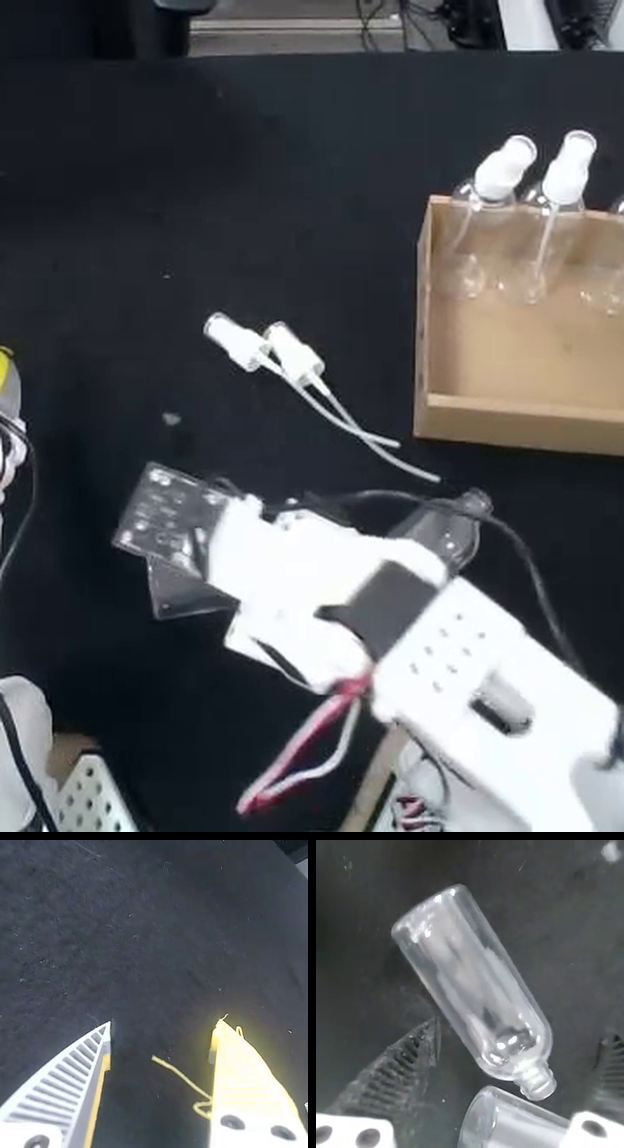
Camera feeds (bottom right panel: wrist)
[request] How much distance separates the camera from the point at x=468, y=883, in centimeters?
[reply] Roughly 15.5 cm from the viewpoint.
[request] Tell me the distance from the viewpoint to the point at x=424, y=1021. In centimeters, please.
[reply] Depth: 15.9 cm.
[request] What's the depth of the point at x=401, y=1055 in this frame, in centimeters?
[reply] Somewhere near 10.5 cm.
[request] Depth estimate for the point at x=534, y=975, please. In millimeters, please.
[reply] 165 mm.
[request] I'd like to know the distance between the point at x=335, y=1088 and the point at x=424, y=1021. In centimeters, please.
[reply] Just about 5.9 cm.
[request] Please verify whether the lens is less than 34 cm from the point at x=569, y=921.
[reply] Yep.
